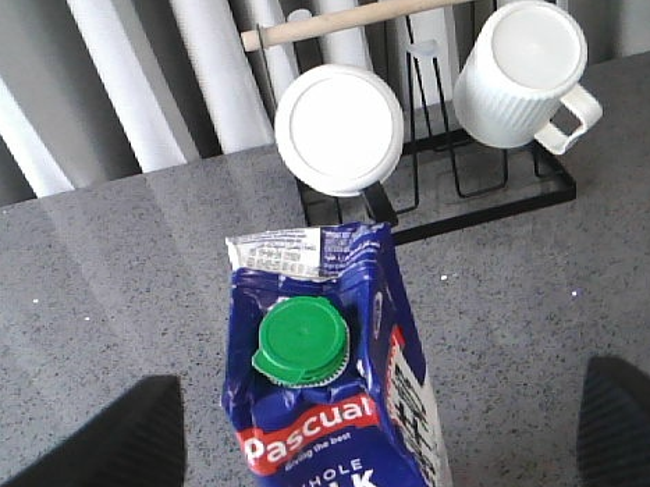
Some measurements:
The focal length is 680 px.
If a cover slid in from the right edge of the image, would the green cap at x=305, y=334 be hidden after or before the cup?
after
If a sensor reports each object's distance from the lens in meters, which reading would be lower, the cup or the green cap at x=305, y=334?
the green cap
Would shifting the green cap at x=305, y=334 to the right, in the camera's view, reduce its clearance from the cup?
yes
